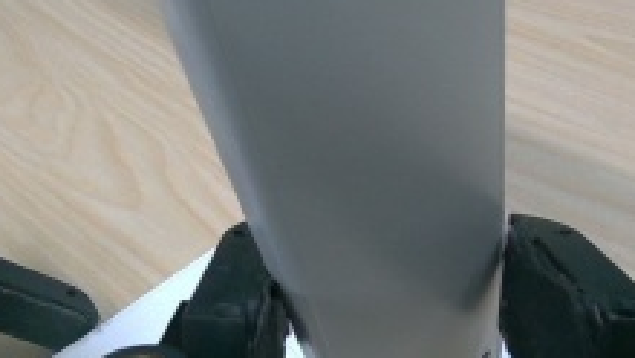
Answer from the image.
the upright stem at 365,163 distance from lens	7cm.
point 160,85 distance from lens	32cm.
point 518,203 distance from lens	22cm.
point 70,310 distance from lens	19cm.
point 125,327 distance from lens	20cm.
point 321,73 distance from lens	6cm.
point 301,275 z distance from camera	8cm.
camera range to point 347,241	8cm.
